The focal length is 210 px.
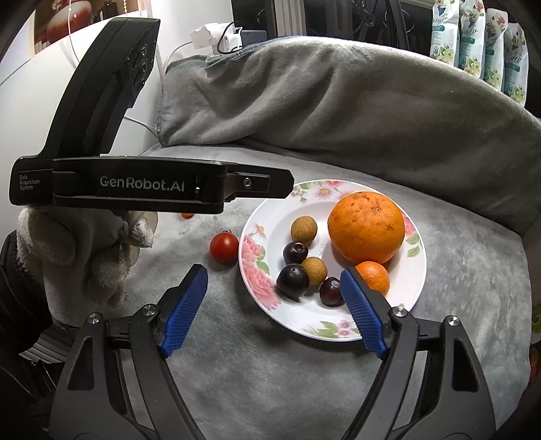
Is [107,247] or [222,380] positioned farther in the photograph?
[222,380]

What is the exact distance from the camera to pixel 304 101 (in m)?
0.265

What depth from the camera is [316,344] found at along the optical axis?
141mm

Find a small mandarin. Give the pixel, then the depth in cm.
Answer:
(374, 276), 14.0 cm

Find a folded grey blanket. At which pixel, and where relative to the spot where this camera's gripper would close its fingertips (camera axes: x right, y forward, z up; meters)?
(338, 101), offset (0.087, 0.109, 0.185)

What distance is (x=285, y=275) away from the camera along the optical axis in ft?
0.516

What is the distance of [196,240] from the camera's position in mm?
235

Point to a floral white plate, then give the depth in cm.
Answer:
(414, 294), 13.2 cm

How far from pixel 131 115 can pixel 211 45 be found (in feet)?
0.828

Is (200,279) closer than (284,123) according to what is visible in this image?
Yes

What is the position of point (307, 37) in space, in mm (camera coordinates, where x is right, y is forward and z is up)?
(51, 219, 256)

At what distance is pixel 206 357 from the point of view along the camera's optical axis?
0.451 ft

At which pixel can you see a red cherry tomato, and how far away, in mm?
[224,248], 197 mm

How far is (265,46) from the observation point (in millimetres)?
245

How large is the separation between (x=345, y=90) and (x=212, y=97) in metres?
0.253

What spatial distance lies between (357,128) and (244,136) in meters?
0.199

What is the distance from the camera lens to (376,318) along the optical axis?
6.9cm

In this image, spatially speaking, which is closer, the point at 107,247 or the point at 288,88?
the point at 107,247

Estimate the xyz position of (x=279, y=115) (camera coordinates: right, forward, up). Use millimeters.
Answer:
(10, 298, 152)

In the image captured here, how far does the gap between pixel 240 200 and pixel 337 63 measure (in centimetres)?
22.5

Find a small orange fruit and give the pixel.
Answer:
(187,214)

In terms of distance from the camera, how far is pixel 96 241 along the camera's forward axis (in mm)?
91
